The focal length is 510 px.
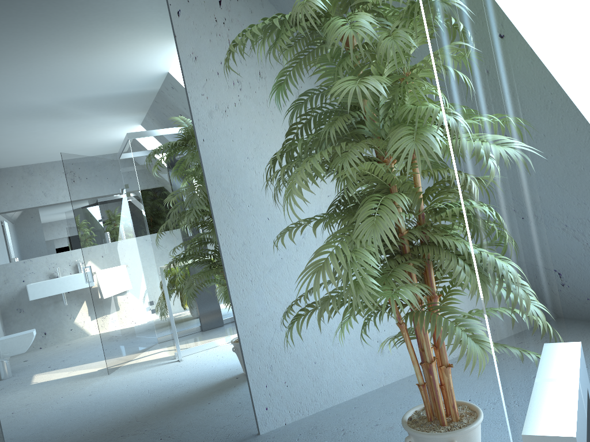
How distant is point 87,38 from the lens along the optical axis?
2437mm

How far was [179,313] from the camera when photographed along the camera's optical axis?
2518mm

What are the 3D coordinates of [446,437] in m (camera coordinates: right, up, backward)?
(0.50, -0.71, -1.68)

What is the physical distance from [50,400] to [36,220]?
80 cm

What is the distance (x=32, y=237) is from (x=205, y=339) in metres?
0.94

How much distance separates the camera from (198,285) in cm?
257

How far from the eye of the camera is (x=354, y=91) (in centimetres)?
176

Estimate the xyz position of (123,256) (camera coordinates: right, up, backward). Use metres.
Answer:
(-0.82, -0.17, -2.43)

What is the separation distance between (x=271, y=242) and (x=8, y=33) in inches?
61.6

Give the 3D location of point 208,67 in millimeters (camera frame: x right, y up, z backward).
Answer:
(-448, 798, -2656)

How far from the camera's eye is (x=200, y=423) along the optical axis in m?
2.52

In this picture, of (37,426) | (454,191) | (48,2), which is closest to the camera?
(454,191)

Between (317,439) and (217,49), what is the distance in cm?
202

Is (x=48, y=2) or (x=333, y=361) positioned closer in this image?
(x=48, y=2)

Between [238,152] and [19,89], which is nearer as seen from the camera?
[19,89]

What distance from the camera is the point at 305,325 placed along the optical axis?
277 cm

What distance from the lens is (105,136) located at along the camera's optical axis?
2.44 meters

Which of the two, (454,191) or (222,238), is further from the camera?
(222,238)

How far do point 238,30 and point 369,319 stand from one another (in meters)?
1.73

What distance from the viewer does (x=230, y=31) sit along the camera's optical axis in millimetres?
2719

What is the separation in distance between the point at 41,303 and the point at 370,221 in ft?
5.22

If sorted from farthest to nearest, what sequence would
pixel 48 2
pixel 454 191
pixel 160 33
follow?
pixel 160 33 > pixel 48 2 > pixel 454 191

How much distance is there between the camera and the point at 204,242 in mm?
2595
